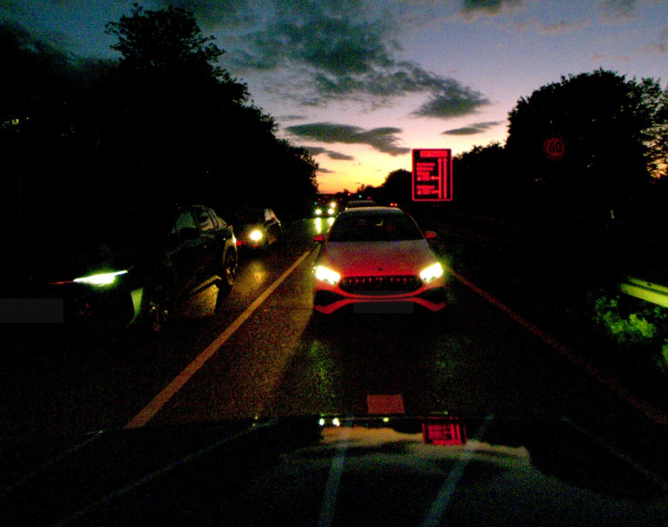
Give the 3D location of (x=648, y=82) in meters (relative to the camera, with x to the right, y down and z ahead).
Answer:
(22.19, -12.63, 27.10)

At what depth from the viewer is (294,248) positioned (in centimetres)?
1550

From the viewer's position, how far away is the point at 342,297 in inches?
201

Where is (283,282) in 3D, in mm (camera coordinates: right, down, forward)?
(-1064, 385, 9066)

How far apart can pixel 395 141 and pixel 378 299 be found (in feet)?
72.5

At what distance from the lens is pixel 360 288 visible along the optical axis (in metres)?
5.01

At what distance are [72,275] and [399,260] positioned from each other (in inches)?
152

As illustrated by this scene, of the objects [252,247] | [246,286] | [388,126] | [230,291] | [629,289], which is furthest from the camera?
[388,126]

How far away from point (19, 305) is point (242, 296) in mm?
3820

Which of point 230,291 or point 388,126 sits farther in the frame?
point 388,126

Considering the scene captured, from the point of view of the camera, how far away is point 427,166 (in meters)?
25.4

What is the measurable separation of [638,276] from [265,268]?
8354mm

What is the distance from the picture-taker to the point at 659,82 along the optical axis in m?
27.3

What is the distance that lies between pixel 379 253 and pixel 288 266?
561 centimetres

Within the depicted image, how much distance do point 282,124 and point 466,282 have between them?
56.6 m

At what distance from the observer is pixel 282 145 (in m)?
61.2

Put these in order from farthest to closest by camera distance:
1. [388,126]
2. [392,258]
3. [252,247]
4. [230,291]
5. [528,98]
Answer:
1. [528,98]
2. [388,126]
3. [252,247]
4. [230,291]
5. [392,258]

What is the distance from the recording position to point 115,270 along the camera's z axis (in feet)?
15.9

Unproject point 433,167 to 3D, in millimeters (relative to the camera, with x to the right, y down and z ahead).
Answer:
(6297, -5961, 25393)

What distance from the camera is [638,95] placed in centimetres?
2660

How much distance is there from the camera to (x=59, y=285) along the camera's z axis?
4.44m

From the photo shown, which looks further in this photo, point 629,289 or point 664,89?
point 664,89

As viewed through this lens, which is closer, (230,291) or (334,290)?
(334,290)
